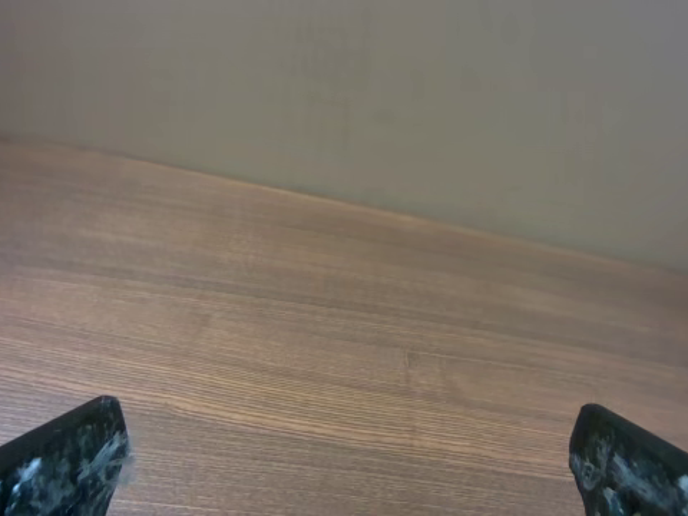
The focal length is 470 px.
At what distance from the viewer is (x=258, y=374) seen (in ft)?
1.100

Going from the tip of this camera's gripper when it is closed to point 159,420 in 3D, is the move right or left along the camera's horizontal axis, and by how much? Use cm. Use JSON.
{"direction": "left", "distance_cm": 11.5}

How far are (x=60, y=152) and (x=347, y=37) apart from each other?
1.254ft

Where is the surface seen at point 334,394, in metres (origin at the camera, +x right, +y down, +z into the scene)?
(-0.007, 0.098, 0.333)

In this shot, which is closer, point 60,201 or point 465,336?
point 465,336

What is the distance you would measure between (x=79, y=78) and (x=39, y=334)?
0.378 meters

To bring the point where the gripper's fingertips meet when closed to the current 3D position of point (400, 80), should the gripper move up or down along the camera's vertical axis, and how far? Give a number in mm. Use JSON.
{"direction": "up", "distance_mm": 249}

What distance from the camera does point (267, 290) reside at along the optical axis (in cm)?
42.5

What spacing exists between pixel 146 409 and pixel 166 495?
0.061 m

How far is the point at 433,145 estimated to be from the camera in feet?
1.972

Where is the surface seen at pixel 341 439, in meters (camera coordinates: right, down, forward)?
(-0.001, 0.118, 0.302)

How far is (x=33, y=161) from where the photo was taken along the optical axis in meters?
0.552

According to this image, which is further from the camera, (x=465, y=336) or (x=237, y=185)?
(x=237, y=185)

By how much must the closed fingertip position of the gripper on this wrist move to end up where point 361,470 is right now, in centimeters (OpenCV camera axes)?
(1.0, 9.7, 19.0)

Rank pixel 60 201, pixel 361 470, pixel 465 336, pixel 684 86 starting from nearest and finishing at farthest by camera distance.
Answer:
1. pixel 361 470
2. pixel 465 336
3. pixel 60 201
4. pixel 684 86

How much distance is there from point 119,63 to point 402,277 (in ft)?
1.377

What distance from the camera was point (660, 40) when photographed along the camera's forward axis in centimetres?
53.1

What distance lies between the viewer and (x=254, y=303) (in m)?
0.405

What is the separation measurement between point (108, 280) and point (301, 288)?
0.165 metres

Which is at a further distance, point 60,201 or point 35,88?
point 35,88

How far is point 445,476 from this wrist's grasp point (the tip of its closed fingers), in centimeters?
23.2

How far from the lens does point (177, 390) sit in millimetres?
309

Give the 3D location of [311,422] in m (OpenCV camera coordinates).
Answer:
(-0.021, 0.109, 0.309)

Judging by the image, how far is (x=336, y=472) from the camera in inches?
11.04

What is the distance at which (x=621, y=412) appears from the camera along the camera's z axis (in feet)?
1.240

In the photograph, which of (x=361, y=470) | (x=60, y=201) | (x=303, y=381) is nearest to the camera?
(x=361, y=470)

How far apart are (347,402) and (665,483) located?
0.906 feet
